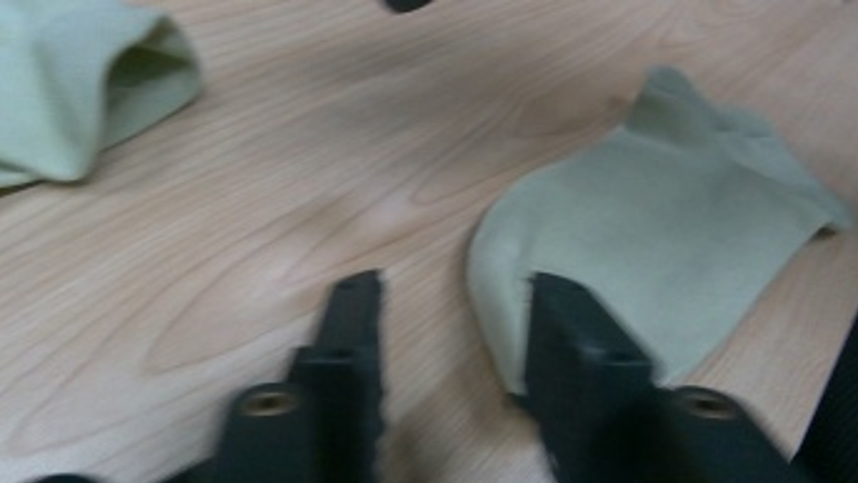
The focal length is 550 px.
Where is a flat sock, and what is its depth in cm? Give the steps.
Position in the image: (664, 236)
Endpoints: (552, 165), (719, 345)
Size in pixels = sqrt((719 - 552)^2 + (345 - 165)^2) = 246 px
Physical size: about 8.0 cm
Distance = focal length * physical size / size in pixels = 550 * 8.0 / 246 = 17.9 cm
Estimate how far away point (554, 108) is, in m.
0.217
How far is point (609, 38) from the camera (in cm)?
26.2
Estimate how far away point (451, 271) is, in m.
0.156
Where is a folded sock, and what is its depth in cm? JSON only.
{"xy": [13, 86], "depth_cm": 15.1}
